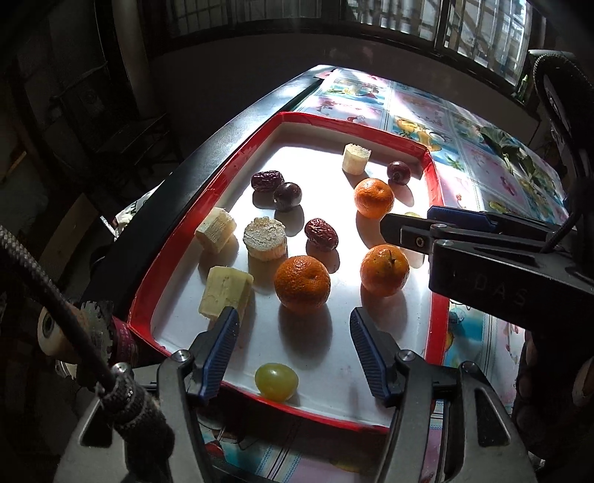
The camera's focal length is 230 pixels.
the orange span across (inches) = 1.4
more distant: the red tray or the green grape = red tray
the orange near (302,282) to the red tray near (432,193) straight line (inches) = 6.7
